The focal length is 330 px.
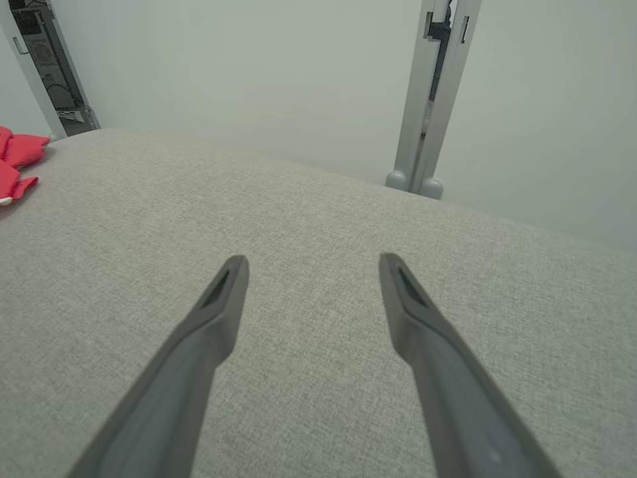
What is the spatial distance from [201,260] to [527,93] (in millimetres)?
524

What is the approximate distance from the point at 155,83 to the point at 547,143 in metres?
0.863

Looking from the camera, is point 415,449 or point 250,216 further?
point 250,216

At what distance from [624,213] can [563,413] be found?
1.679ft

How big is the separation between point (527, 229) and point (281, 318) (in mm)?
256

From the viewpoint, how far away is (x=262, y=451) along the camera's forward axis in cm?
15.5

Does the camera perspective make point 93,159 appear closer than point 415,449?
No

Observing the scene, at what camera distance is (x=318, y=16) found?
55.7cm

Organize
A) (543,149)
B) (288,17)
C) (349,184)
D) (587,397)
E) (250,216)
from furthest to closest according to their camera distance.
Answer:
1. (288,17)
2. (543,149)
3. (349,184)
4. (250,216)
5. (587,397)

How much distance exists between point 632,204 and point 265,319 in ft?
1.994

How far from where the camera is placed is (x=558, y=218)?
57.3 cm

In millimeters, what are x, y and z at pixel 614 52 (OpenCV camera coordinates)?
(384, -243, 424)

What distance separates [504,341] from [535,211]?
0.471 meters

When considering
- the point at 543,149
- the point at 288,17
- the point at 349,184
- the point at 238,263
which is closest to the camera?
the point at 238,263

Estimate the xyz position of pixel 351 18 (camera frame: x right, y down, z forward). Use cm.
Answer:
(5.4, -36.3, 53.6)

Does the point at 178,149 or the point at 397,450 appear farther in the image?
the point at 178,149

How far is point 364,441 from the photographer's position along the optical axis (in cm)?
16.1

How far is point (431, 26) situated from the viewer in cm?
50.0

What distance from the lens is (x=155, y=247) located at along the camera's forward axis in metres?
0.262

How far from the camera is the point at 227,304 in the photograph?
0.087m

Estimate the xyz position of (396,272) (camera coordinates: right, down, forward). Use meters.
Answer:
(0.023, 0.010, 0.098)

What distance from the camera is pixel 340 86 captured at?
609 mm

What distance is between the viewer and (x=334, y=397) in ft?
0.578
